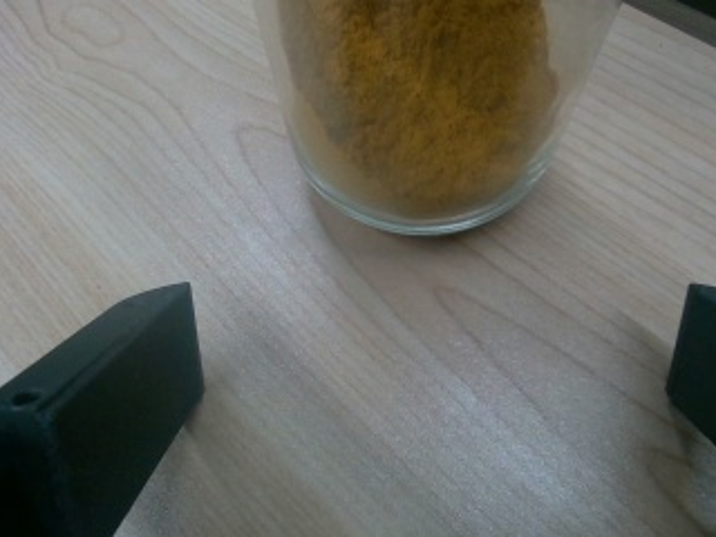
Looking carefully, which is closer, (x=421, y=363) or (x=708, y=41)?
(x=421, y=363)

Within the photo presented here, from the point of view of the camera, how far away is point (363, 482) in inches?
2.76

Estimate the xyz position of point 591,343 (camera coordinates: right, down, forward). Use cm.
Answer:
(3.8, 1.2, 7.7)

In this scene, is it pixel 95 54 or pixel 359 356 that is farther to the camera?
pixel 95 54

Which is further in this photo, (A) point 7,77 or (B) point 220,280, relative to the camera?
(A) point 7,77

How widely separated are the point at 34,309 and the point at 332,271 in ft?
0.167

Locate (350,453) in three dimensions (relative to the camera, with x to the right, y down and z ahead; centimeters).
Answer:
(-0.1, 2.7, 7.2)

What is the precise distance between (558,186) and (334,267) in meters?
0.046

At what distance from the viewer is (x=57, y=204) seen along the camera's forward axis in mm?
97

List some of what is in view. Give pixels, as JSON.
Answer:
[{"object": "spice jar", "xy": [432, 101]}]

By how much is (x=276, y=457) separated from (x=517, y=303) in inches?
1.80

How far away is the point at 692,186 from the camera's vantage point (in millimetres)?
89

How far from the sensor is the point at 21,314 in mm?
86

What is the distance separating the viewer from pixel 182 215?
94mm

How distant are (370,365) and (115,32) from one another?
4.08 inches

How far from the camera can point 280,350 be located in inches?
3.17

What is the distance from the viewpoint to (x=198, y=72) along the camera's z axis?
4.41 inches

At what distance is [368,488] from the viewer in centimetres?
7.0
